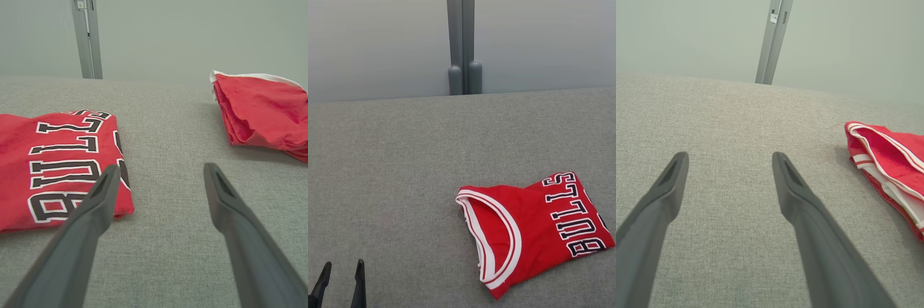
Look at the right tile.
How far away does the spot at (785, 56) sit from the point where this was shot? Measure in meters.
0.785
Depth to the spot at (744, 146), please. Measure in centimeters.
27.0
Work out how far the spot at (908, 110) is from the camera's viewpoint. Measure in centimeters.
53.5
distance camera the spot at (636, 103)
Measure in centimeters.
29.0
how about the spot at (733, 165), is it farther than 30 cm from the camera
No
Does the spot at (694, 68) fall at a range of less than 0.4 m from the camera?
No
